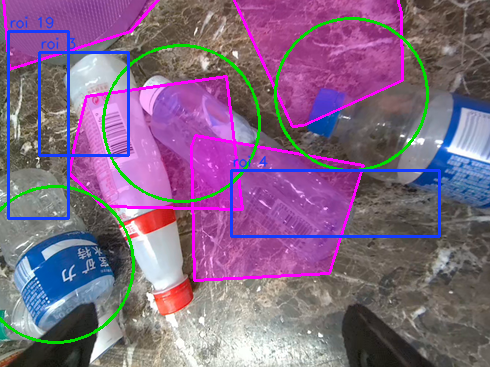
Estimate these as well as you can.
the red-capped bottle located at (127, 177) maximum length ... 20.3 cm
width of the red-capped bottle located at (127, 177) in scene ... 5.1 cm
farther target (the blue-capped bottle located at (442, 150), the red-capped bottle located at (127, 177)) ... the red-capped bottle
